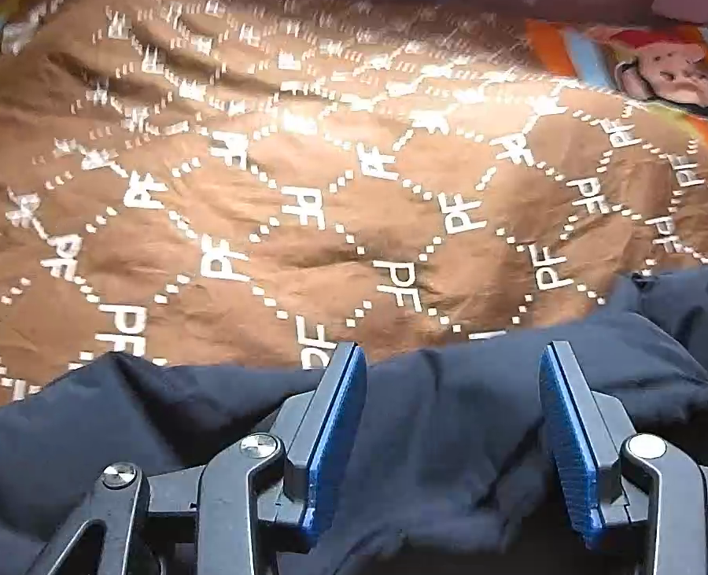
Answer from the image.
[INFO] the point at 265,24 camera depth: 53.8 cm.
[INFO] the point at 265,24 ↔ the point at 330,422 distance: 57.8 cm.
[INFO] est. distance the point at 546,134 to the point at 438,286: 16.9 cm.
[INFO] the point at 94,261-to-point at 84,33 depth gap: 19.0 cm.
[INFO] viewer distance to the point at 438,286: 28.3 cm.
[INFO] true distance the point at 94,261 to the point at 84,33: 36.6 cm.
[INFO] lens-to-point at 167,268 distance: 24.2 cm.
